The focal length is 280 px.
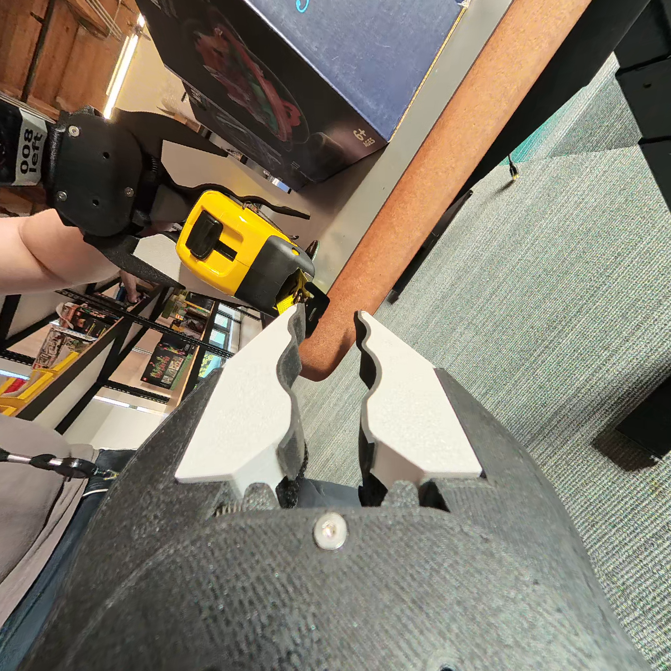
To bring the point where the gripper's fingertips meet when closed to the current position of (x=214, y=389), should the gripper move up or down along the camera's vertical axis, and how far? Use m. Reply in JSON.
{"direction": "down", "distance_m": 0.030}

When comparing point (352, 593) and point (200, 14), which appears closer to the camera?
point (352, 593)

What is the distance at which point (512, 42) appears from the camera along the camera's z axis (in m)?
0.12

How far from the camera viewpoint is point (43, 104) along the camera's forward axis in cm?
330.0

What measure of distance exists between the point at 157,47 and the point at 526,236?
109.3 cm

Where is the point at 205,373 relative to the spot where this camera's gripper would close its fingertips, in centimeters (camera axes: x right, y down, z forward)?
(-147.7, 44.0, 304.4)

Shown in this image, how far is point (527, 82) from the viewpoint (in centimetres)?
13.3

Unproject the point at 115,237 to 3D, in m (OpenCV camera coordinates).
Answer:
(-0.155, -0.069, 0.198)

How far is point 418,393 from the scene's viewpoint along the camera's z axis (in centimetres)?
8.4

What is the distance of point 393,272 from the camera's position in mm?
157

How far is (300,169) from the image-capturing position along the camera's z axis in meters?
0.30

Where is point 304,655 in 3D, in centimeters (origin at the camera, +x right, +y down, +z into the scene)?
(-0.4, 4.3, 3.8)

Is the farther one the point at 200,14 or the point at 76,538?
the point at 76,538

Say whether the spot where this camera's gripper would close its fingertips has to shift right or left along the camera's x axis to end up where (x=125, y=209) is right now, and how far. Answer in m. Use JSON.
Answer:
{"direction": "left", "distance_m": 0.140}

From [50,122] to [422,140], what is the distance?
22.3 cm

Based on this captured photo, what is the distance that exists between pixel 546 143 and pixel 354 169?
130.0 cm

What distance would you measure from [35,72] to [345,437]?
5025 millimetres

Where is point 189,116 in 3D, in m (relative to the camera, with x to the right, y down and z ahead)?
(-1.760, -2.641, 3.395)

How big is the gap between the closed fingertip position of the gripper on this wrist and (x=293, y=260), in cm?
4.3

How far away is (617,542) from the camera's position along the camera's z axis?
20.50 inches

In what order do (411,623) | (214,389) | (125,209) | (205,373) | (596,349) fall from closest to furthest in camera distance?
(411,623), (214,389), (125,209), (596,349), (205,373)

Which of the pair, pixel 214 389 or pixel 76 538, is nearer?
pixel 214 389

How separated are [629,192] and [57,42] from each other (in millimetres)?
5586

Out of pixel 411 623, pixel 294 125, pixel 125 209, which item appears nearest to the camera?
pixel 411 623

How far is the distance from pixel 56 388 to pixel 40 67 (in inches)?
171.37

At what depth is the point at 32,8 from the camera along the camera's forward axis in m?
2.84

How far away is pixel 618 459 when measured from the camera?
56.4 centimetres
